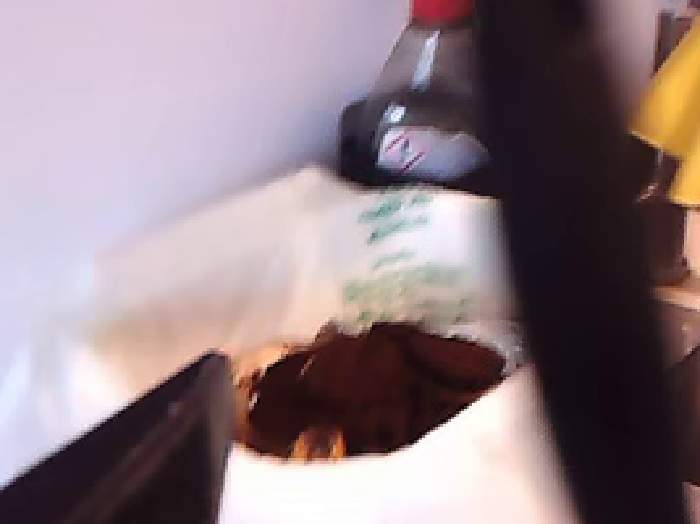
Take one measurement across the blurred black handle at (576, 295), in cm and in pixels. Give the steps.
True span: about 1.6 cm
Edge pixels: (517, 307), (651, 282)
Apparent span = sqrt((651 - 517)^2 + (307 - 282)^2) = 136 px
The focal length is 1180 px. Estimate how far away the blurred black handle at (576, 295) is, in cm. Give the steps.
Distance = focal length * true span / apparent span = 1180 * 1.6 / 136 = 13.9 cm
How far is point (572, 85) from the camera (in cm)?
13.9
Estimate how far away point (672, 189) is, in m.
0.781
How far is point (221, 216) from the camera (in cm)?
55.2
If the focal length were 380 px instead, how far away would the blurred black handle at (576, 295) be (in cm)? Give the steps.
Distance = focal length * true span / apparent span = 380 * 1.6 / 136 = 4.5 cm
